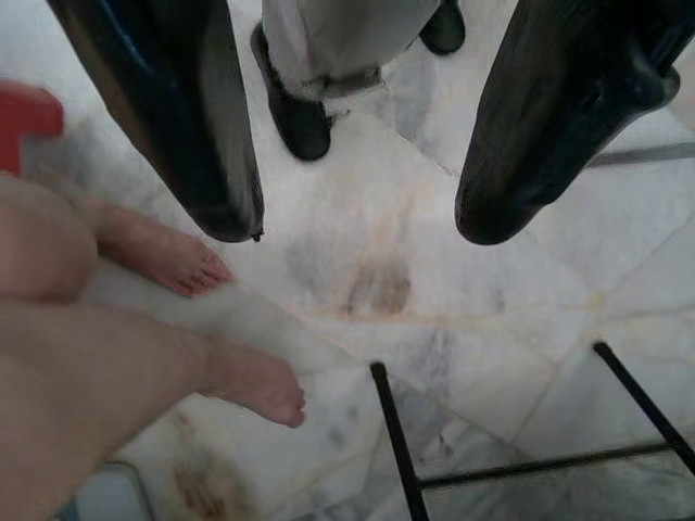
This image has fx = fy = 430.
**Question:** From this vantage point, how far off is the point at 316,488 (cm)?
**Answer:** 67.8 cm

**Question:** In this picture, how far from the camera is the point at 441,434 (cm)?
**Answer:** 70.3 cm

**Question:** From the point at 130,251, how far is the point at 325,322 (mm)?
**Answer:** 282 mm

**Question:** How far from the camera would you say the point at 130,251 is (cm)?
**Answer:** 55.0 cm

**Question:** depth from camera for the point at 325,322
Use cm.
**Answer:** 65.1 cm

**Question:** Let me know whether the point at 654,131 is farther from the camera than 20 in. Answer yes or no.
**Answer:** yes

